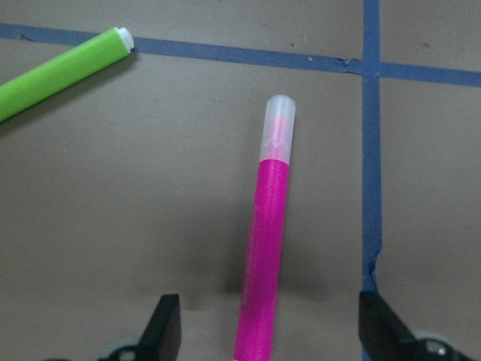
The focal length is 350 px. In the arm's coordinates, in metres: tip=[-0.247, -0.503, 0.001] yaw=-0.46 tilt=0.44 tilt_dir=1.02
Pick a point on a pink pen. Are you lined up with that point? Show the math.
Pink pen: at (263, 259)
Spot straight below the gripper: (267, 306)
Offset right in the image ≈ -0.002 m
Offset up in the image ≈ 0.020 m
Image right, in the arm's axes = (cos(yaw), sin(yaw)) = (cos(-0.46), sin(-0.46)) = (0.896, -0.444)
Image up, in the arm's axes = (-sin(yaw), cos(yaw)) = (0.444, 0.896)
Move = offset right × image right + offset up × image up = -0.002 × (0.896, -0.444) + 0.020 × (0.444, 0.896) = (0.007, 0.019) m
Goal = tip + move = (-0.247, -0.503) + (0.007, 0.019) = (-0.240, -0.484) m
Length of the move = √(0.007² + 0.019²) = 0.02025 m
Lined up (within 0.02 m)? 0.02025 ≥ 0.02, so no
